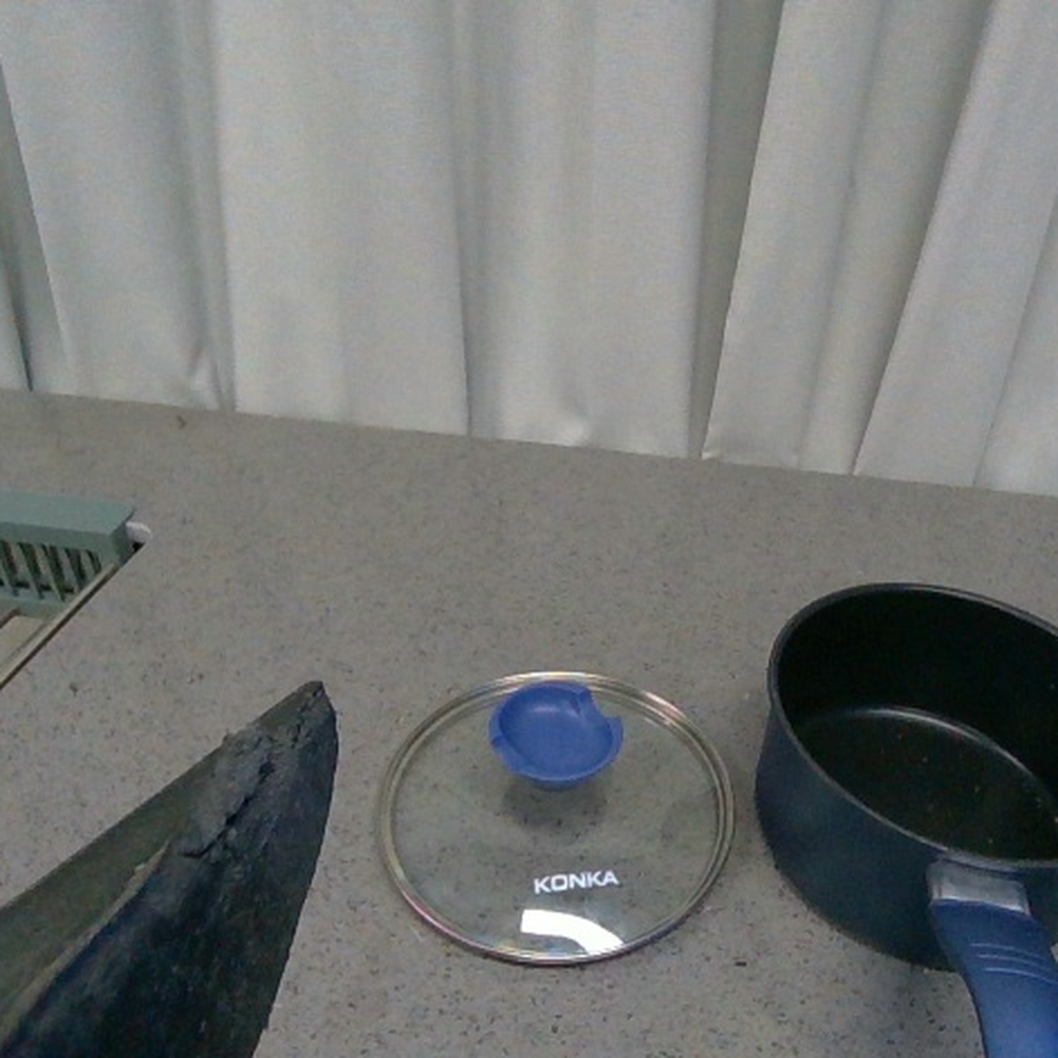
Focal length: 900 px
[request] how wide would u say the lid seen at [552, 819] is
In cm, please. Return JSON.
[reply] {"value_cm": 16.6}
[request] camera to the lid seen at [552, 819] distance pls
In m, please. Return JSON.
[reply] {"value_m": 0.419}
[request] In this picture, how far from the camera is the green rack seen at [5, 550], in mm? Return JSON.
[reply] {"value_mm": 616}
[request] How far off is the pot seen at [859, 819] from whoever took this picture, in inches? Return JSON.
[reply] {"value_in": 13.0}
